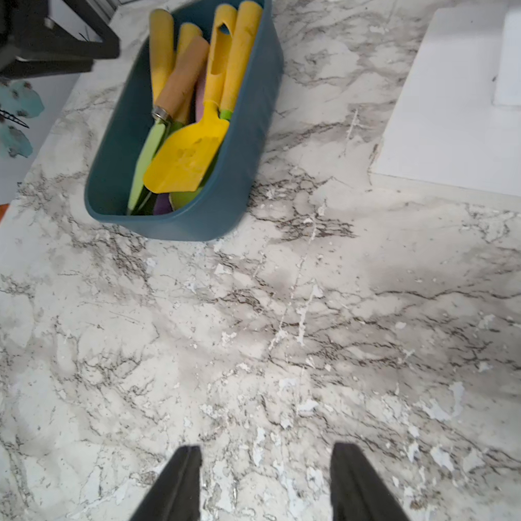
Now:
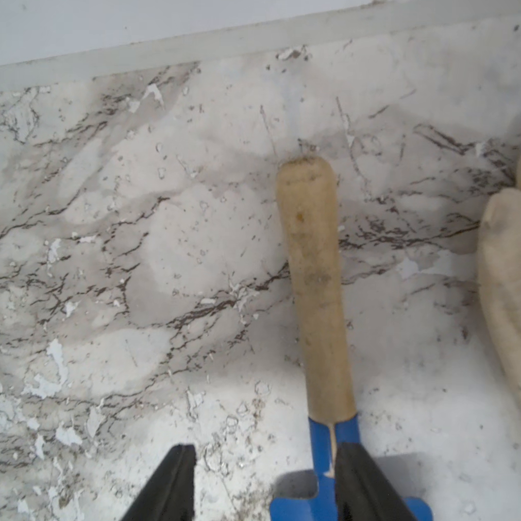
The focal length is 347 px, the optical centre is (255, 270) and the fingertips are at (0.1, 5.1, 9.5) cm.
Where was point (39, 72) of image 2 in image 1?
out of view
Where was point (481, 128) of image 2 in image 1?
out of view
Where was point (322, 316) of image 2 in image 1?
out of view
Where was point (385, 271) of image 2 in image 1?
out of view
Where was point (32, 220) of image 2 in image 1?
[474, 293]
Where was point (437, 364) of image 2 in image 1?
out of view
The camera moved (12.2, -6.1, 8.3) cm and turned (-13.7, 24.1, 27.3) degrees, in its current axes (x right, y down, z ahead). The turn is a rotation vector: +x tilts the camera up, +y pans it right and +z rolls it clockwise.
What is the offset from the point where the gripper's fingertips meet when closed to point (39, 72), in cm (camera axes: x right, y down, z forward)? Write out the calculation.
In image 1: out of view, so can't triangulate
Depth ≈ 15.0 cm
Right of the camera ≈ -9.4 cm
Down from the camera ≈ -8.0 cm
From the fingertips = (right, down, depth) − fingertips = (-9.4, -8.0, 15.0) − (0.1, 5.1, 9.5) = (-9.5, -13.1, 5.5) cm
Between the fingers? no
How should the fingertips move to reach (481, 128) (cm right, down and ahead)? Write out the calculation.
In image 1: out of view, so can't triangulate
Depth ≈ 13.5 cm
Right of the camera ≈ 8.8 cm
Down from the camera ≈ -5.2 cm
From the fingertips = (right, down, depth) − fingertips = (8.8, -5.2, 13.5) − (0.1, 5.1, 9.5) = (8.7, -10.3, 4.0) cm
Between the fingers? no
